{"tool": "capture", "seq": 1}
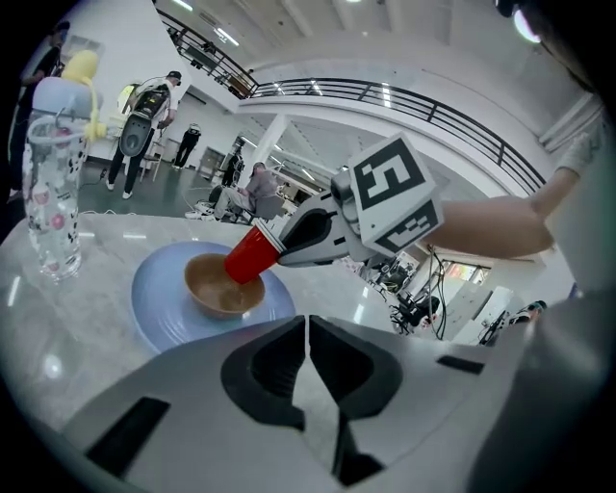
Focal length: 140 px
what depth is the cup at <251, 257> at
18.9 cm

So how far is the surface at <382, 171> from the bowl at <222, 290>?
26.5 cm

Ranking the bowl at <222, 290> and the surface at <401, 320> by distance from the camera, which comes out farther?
the surface at <401, 320>

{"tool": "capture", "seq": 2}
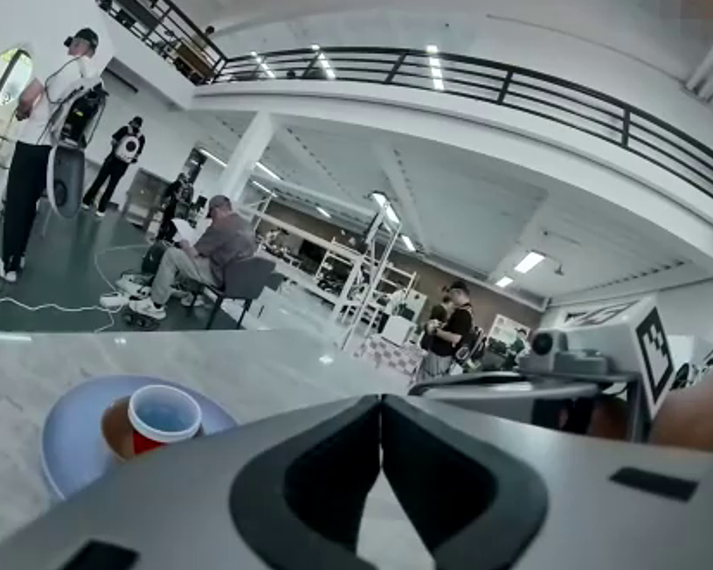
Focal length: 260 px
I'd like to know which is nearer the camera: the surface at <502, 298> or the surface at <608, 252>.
the surface at <608, 252>

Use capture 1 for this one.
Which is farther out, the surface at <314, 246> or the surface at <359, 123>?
the surface at <359, 123>

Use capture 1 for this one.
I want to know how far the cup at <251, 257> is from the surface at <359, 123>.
258.1 cm

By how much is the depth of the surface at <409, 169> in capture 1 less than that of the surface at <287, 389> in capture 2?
48.0 cm

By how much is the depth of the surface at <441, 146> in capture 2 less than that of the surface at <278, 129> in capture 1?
57.2 cm

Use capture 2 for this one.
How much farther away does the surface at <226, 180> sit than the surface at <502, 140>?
115.1 cm

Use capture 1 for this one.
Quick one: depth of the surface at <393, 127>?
153.7 cm

